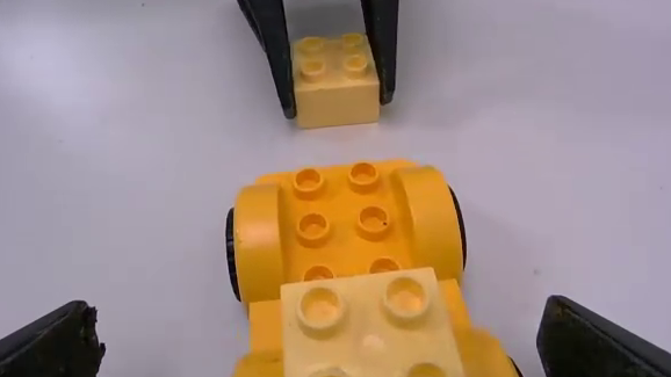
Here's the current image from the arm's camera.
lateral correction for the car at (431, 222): right
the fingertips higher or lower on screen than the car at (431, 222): lower
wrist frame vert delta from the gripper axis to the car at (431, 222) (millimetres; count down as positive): -10
